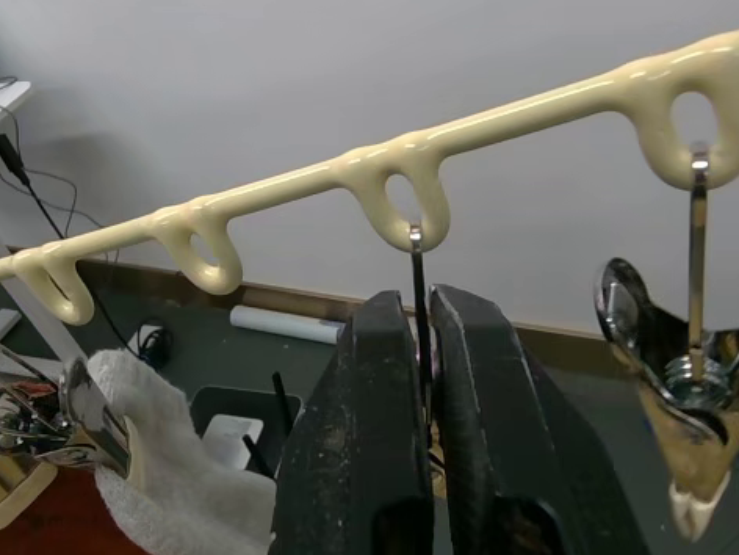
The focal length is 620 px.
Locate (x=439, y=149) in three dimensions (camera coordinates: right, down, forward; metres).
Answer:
(0.012, -0.023, 0.109)

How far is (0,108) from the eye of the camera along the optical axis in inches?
37.72

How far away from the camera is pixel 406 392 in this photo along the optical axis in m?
0.072

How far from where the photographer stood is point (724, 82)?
99 millimetres

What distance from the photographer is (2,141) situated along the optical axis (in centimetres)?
95.2

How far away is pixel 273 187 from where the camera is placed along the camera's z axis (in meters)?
0.125

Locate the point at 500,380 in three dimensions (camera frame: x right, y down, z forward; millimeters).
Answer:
(16, 12, 73)

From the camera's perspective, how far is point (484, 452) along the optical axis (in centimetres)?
6.5

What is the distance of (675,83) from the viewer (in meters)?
0.101

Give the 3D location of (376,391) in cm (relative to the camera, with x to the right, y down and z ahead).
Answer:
(0.1, 1.3, 7.2)

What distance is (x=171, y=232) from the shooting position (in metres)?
0.131

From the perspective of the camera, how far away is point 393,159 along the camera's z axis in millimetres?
112
